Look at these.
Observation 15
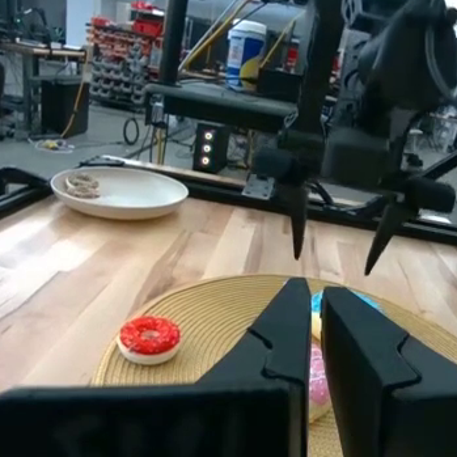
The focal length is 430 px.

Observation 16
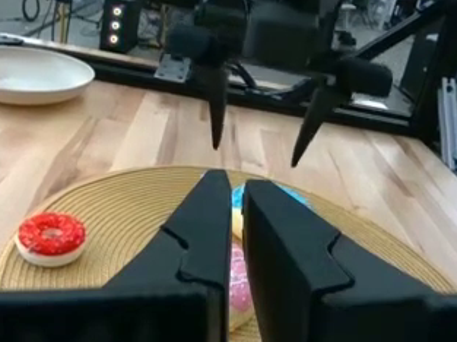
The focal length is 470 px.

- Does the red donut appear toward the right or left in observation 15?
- left
